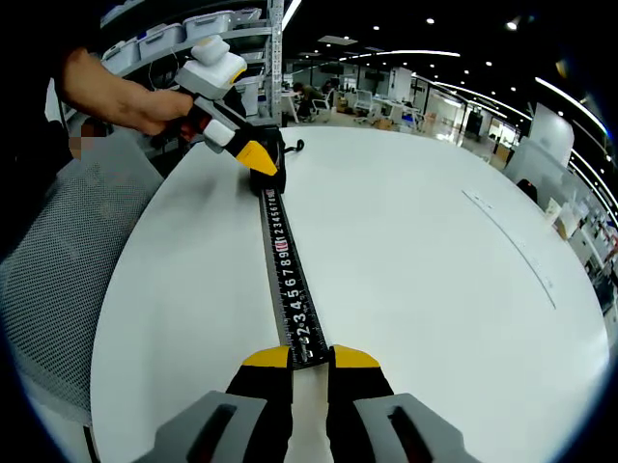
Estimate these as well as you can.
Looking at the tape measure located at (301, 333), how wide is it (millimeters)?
27 millimeters
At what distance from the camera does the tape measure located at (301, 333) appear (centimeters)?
11.9 centimeters
